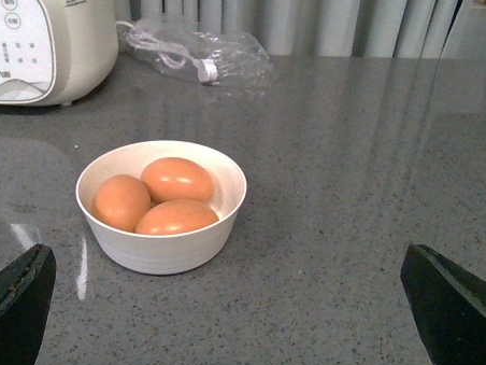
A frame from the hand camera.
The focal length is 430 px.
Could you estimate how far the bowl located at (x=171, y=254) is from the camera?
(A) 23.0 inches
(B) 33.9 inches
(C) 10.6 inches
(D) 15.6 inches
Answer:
C
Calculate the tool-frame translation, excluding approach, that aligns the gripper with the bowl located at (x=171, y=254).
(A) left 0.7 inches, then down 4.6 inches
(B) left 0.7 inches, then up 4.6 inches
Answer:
A
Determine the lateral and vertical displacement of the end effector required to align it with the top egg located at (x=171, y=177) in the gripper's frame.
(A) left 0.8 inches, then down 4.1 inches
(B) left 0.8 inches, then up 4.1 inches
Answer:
A
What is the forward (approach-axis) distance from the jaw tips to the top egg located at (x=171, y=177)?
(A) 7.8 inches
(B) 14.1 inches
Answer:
A
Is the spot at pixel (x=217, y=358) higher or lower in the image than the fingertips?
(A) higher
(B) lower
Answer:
B
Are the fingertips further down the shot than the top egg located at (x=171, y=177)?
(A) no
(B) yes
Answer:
B
